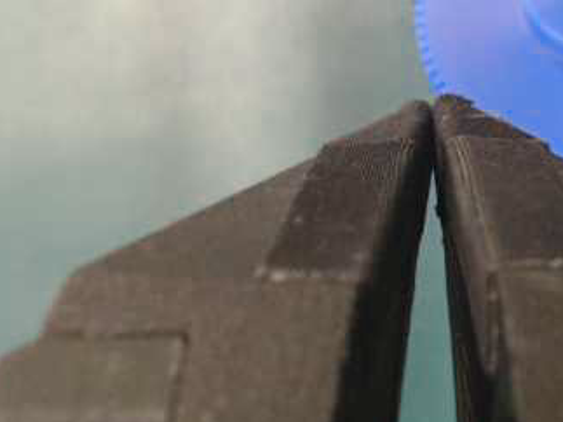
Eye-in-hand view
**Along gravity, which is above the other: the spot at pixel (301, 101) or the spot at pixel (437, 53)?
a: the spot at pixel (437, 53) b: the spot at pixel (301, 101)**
a

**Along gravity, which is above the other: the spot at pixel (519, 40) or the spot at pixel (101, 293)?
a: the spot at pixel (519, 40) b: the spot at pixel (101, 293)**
b

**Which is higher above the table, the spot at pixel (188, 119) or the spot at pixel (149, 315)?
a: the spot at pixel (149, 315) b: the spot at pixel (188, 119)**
a

